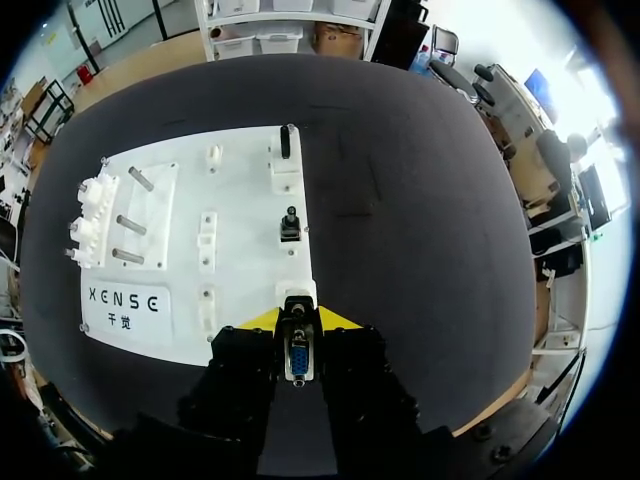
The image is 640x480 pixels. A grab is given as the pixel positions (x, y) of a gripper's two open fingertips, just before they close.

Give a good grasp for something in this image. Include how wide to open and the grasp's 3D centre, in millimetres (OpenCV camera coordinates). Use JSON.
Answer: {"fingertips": [[255, 156], [314, 156]], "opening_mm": 56, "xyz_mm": [-22, -73, 189]}

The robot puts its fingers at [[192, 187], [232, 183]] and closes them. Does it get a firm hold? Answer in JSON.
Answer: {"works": false, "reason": "misses"}

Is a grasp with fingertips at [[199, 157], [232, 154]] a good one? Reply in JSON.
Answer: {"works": true}

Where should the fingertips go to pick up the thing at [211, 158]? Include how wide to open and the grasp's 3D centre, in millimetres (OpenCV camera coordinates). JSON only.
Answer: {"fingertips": [[200, 158], [230, 156]], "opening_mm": 35, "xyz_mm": [-101, -83, 202]}

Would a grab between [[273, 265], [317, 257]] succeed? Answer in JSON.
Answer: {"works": false, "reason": "misses"}

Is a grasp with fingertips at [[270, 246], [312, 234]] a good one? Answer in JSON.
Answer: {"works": true}

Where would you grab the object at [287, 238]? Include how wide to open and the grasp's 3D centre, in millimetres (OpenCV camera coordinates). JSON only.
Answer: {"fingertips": [[267, 235], [309, 226]], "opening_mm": 38, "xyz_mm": [-18, -3, 186]}

